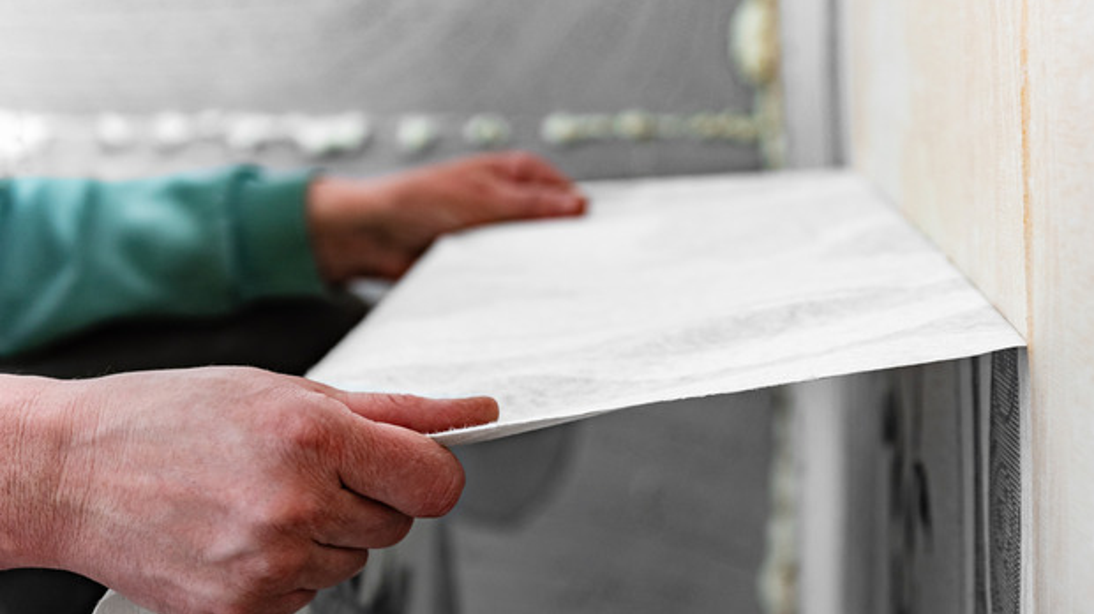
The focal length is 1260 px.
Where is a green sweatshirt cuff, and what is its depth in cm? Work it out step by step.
Location: (274, 235)
Edges: (267, 173), (281, 295)
Span in pixels = sqrt((281 - 267)^2 + (295 - 173)^2) = 123 px
Actual span ≈ 8.5 cm
Distance = focal length * actual span / span in pixels = 1260 * 8.5 / 123 = 87.1 cm
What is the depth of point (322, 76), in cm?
96.6
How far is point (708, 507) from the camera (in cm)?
100.4
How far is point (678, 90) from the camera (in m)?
0.96
